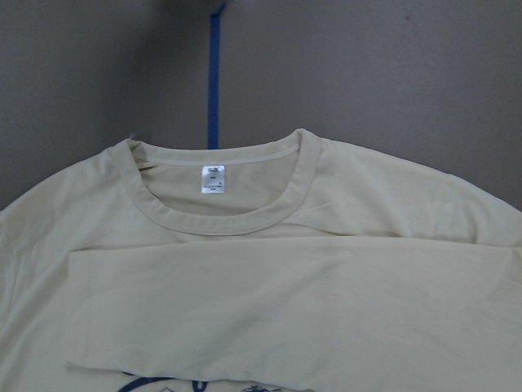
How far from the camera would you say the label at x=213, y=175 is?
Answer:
0.347 m.
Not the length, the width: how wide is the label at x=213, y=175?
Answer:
0.021 m.
